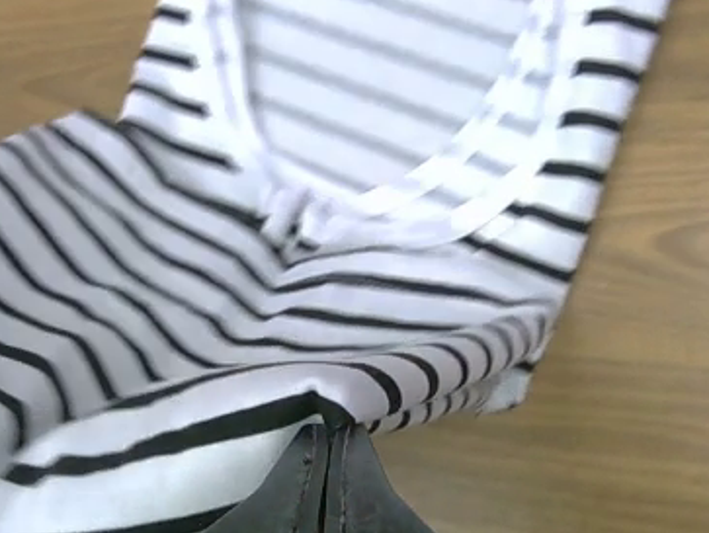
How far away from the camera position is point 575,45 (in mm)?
288

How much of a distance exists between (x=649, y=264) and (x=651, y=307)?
0.02 meters

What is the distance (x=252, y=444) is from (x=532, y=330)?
140 millimetres

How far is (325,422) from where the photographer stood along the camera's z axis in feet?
0.51

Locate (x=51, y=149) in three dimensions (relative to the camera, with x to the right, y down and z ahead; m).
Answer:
(-0.112, -0.043, 0.292)

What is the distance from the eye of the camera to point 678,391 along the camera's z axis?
0.27 metres

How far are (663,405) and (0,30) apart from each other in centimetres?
35.2

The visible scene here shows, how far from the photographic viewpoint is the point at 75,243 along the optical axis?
0.871 ft

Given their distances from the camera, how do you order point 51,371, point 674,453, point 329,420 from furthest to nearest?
point 674,453, point 51,371, point 329,420

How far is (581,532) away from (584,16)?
18.7 centimetres

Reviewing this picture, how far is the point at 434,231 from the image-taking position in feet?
0.98

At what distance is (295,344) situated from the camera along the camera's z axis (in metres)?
0.28

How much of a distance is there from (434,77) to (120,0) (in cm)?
16.0

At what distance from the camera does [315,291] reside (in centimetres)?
29.7

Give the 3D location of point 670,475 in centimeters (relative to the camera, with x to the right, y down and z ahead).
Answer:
(11.3, 7.4, 26.7)

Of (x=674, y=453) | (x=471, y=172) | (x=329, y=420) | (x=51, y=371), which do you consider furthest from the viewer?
(x=471, y=172)

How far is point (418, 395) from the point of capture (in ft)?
0.60

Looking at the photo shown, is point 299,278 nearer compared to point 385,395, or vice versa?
point 385,395

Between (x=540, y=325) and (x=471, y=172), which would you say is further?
(x=471, y=172)

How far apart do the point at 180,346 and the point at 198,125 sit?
4.51 inches

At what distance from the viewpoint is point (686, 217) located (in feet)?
0.91

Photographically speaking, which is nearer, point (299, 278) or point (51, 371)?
point (51, 371)

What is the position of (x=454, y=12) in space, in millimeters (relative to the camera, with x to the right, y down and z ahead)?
(39, -98, 311)
